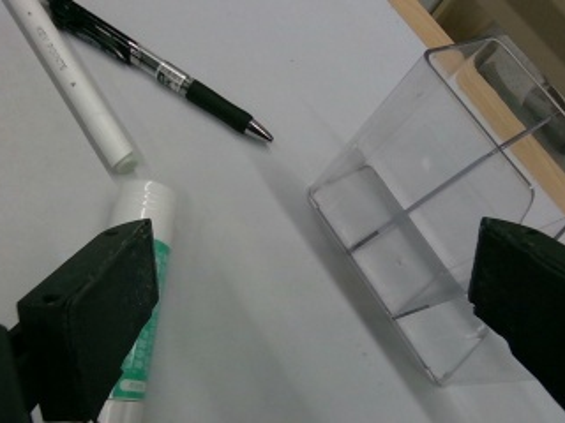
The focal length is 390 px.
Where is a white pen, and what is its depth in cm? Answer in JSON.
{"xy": [78, 92], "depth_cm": 18.3}
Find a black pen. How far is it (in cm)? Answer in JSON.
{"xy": [73, 18], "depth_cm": 20.3}
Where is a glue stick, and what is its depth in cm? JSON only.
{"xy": [147, 198], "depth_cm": 15.5}
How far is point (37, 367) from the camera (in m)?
0.062
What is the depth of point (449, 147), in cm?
14.2
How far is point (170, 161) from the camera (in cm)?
19.6
